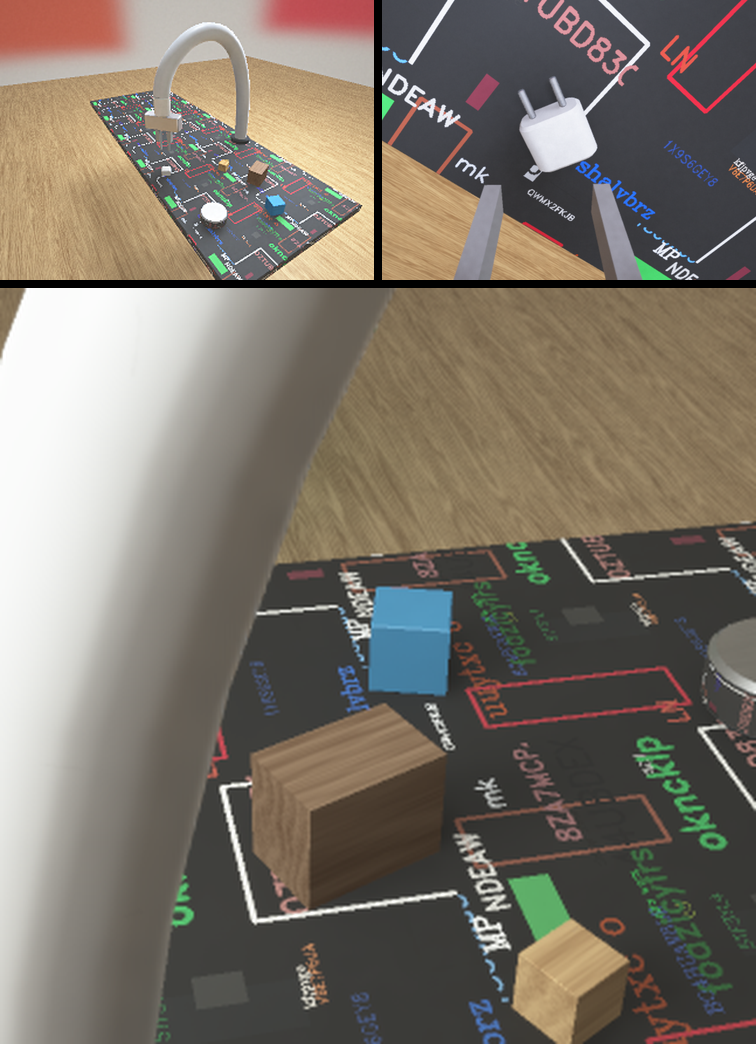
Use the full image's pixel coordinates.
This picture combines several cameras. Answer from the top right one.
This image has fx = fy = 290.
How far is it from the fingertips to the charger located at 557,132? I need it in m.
Straight-line range from the fingertips to the charger located at 557,132: 0.073 meters.
